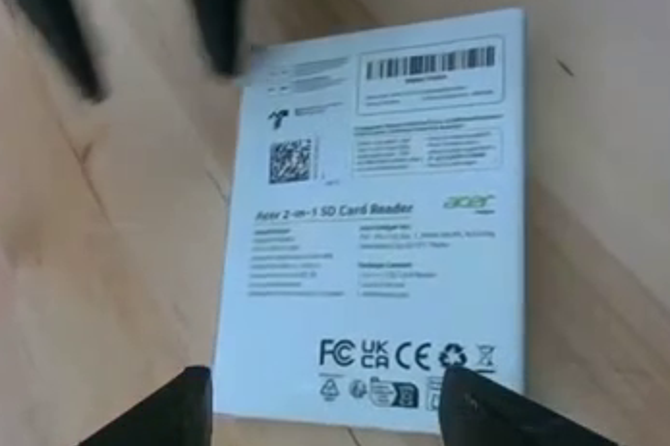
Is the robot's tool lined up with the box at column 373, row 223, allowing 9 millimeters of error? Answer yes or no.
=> No.
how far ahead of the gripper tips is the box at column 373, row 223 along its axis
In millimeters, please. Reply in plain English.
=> It's 68 millimeters.
